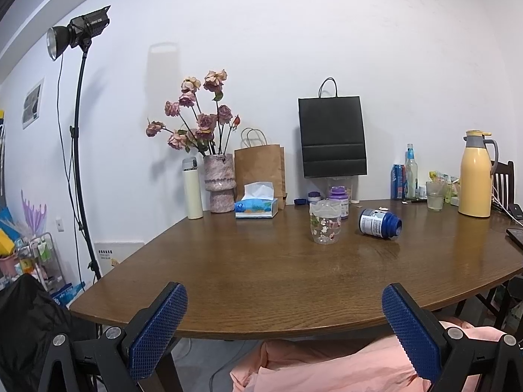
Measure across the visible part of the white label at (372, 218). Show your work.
Physical size ≈ 5.7 cm
Opposite edges: (370, 234), (374, 210)
Size in pixels = sqrt((374 - 370)^2 + (234 - 210)^2) = 24 px
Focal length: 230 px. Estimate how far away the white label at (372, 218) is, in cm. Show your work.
Depth = focal length * physical size / size in pixels = 230 * 5.7 / 24 = 54.6 cm
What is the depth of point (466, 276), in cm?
29.4
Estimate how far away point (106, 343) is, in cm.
5.1
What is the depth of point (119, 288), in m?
0.326
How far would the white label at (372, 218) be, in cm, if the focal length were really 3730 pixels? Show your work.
Depth = focal length * physical size / size in pixels = 3730 * 5.7 / 24 = 885.9 cm
